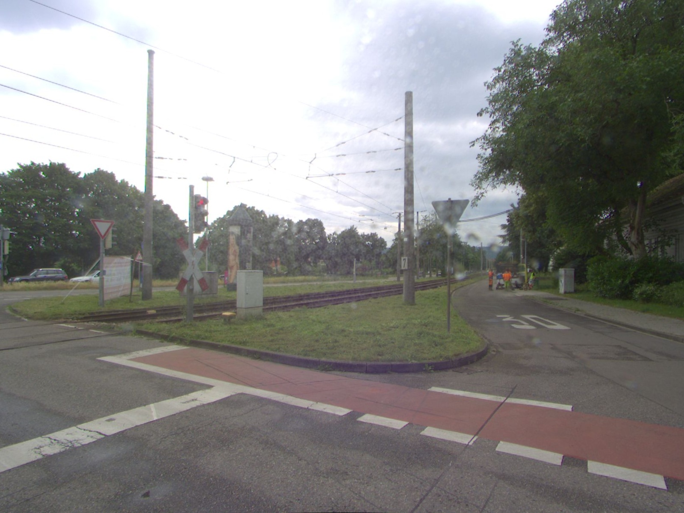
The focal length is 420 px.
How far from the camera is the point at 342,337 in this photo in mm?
8663

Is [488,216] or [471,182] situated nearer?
[471,182]

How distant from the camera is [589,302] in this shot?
1995cm

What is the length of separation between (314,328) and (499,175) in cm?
1882

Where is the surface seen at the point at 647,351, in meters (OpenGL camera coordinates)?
(6.20, -1.85, -8.52)

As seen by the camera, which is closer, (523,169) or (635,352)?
(635,352)

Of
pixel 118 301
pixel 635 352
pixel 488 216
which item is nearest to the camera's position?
pixel 635 352

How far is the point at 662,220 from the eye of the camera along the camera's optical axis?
21039mm

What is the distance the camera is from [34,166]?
161ft

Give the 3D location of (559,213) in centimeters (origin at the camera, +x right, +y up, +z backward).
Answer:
(1218, 233, -2362)

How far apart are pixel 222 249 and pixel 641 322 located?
211 ft

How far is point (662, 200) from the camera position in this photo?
21.4 m

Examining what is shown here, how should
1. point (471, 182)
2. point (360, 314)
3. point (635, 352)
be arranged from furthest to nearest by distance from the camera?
1. point (471, 182)
2. point (360, 314)
3. point (635, 352)

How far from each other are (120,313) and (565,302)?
2001 centimetres

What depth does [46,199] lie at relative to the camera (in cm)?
4748

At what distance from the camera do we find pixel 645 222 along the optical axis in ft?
69.2

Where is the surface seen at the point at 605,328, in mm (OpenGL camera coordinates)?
(7457, -1976, -11882)

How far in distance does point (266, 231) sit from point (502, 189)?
186 ft

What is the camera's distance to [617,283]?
1938cm

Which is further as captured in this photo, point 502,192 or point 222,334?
point 502,192

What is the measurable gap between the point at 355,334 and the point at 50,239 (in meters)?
57.0

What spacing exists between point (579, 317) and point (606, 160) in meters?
8.61

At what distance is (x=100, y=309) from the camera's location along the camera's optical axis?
15.6 meters
